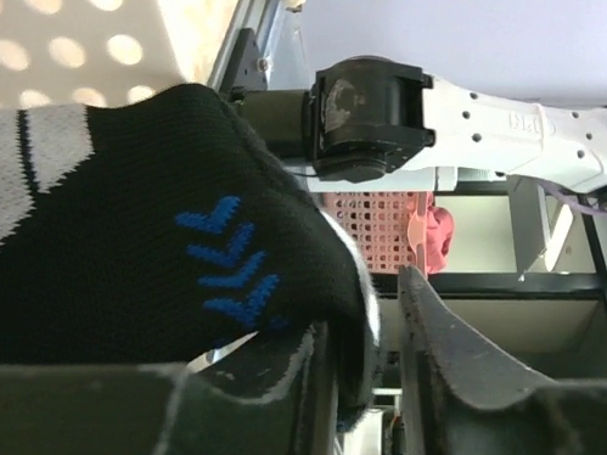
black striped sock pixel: x=89, y=232
